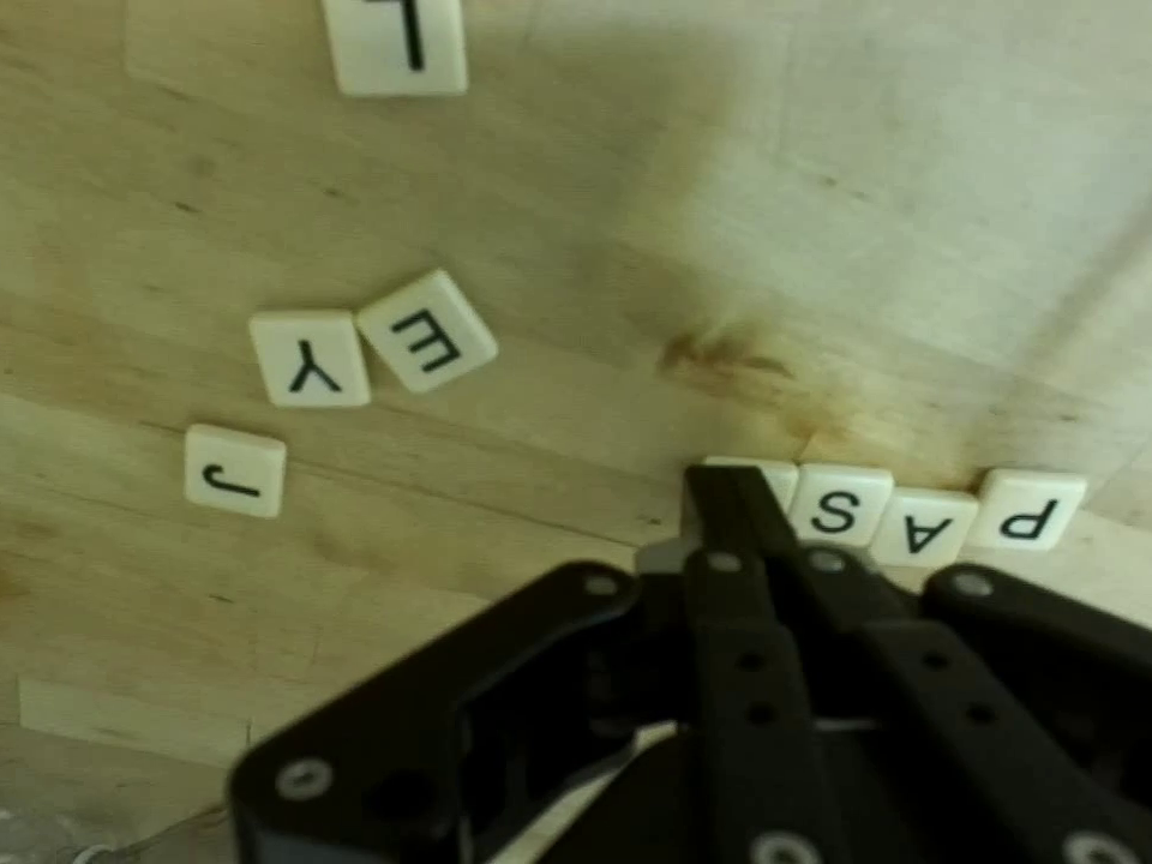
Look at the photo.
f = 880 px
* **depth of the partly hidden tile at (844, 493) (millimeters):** 176
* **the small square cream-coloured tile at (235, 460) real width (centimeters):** 2
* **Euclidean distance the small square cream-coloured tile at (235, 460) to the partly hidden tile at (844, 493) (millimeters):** 121
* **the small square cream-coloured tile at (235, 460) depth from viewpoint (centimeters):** 17
